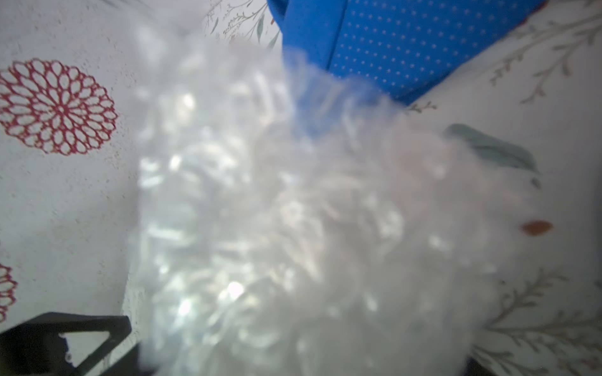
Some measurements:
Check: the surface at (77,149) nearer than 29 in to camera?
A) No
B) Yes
B
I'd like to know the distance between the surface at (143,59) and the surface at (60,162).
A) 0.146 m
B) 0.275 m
B
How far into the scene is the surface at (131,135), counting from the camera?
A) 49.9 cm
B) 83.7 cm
A
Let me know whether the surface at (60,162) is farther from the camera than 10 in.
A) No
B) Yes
B
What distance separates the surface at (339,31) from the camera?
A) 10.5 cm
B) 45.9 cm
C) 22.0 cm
A
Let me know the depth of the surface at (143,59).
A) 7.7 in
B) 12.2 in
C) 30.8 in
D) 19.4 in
D
